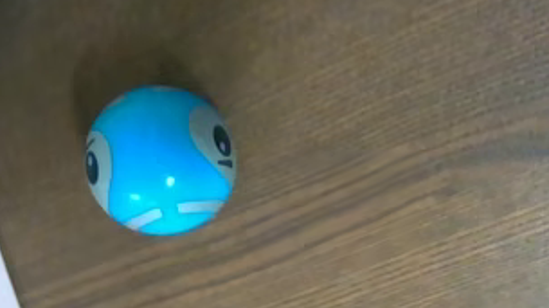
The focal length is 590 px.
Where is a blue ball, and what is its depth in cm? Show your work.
Location: (157, 155)
Edge pixels: (85, 161), (234, 161)
Apparent size = 234 - 85 = 149 px
Physical size ≈ 5.8 cm
Depth = focal length × physical size / apparent size = 590 × 5.8 / 149 = 23.0 cm
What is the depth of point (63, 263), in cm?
30.1
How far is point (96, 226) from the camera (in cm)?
29.3
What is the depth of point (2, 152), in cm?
29.8
